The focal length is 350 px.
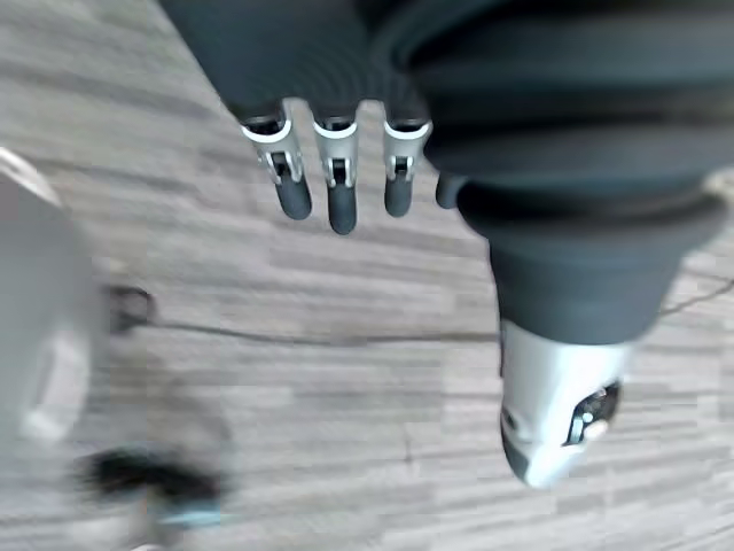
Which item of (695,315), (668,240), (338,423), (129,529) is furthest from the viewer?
(695,315)

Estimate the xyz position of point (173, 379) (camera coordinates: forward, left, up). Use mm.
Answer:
(530, 309, -143)

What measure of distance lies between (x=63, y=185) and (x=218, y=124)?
232 mm

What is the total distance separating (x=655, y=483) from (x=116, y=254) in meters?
1.435

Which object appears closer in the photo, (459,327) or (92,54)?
(92,54)

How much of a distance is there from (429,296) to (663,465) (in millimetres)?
949

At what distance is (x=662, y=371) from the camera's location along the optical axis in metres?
1.045

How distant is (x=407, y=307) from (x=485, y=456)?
15.59 inches

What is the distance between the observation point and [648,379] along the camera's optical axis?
1.012 meters

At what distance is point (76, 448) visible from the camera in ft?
1.552

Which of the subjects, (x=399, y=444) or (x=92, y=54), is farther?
(x=399, y=444)

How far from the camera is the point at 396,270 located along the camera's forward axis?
2.287ft

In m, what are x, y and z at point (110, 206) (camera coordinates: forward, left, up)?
(0.505, 0.386, 0.115)

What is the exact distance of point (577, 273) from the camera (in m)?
0.060

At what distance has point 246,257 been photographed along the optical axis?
0.576 meters

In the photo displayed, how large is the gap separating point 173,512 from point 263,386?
0.691 ft

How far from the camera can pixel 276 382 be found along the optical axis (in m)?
0.598

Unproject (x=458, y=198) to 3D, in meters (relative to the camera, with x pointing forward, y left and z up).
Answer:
(0.072, -0.017, 0.018)

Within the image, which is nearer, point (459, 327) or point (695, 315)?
point (459, 327)

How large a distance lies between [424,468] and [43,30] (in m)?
0.972

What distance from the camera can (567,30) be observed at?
1.56 inches

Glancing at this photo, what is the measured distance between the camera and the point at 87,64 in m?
0.499

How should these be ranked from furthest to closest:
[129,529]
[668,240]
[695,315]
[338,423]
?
1. [695,315]
2. [338,423]
3. [129,529]
4. [668,240]
